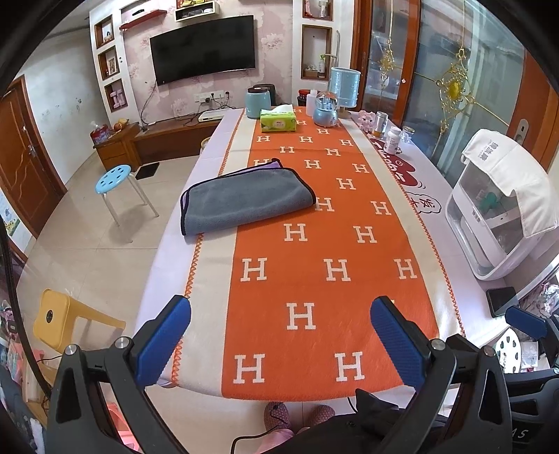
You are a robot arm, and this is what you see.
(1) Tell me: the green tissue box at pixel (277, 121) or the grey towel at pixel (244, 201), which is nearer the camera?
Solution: grey towel
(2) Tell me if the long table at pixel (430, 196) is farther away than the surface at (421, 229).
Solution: Yes
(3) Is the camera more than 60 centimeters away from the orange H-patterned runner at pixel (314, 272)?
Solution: No
